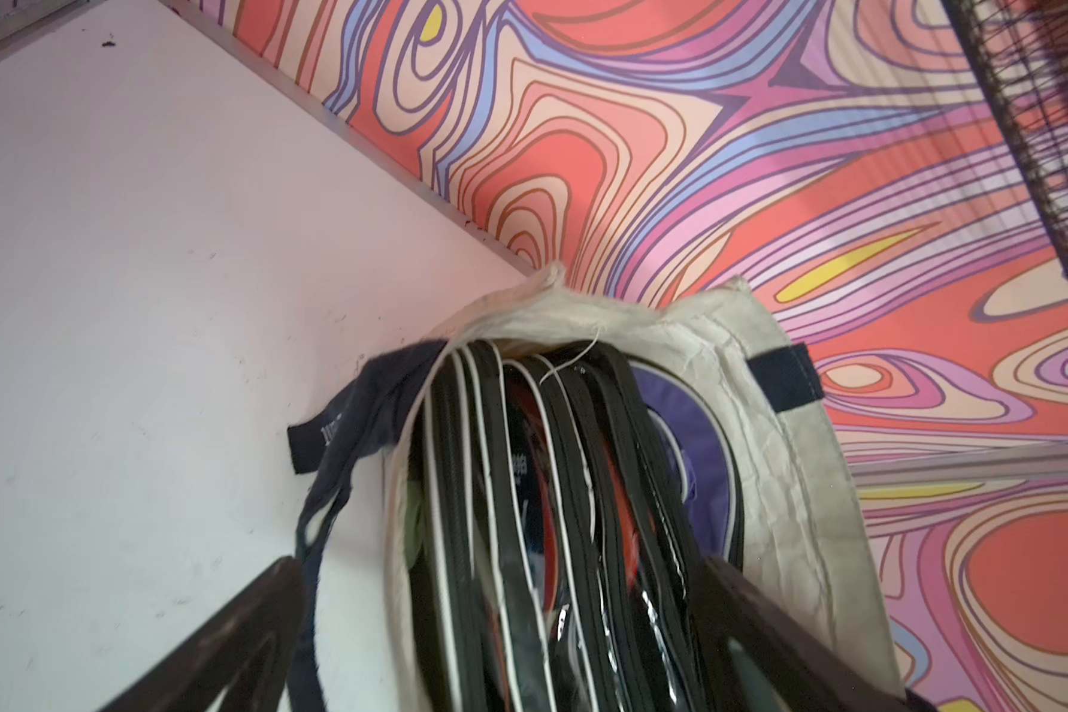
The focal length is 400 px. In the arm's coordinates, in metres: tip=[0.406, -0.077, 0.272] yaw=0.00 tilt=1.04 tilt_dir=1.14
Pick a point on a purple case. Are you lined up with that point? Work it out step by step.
Purple case: pixel (690, 449)
Going straight down, the gripper lands at: (287, 562)
Offset right in the image: about 0.231 m
Offset up in the image: about 0.071 m
Image right, in the arm's axes = (cos(yaw), sin(yaw)) = (cos(0.00), sin(0.00)) = (1.000, 0.000)
Image up, in the arm's axes = (-sin(yaw), cos(yaw)) = (0.000, 1.000)
Move = offset right * image right + offset up * image up = 0.231 * (1.000, 0.000) + 0.071 * (0.000, 1.000) = (0.231, 0.071) m
Goal = tip + move = (0.406, -0.077) + (0.231, 0.071) = (0.637, -0.006) m
Length of the move = sqrt(0.231^2 + 0.071^2) = 0.242 m
Lined up (within 0.02 m)? 0.242 >= 0.02, so no
